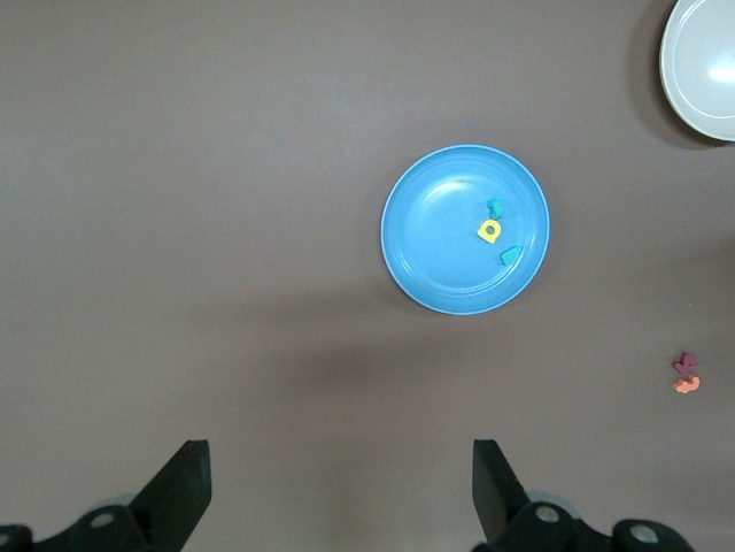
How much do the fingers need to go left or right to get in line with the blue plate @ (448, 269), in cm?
Best guess: 10 centimetres right.

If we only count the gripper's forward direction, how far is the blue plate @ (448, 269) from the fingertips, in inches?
Roughly 15 inches.

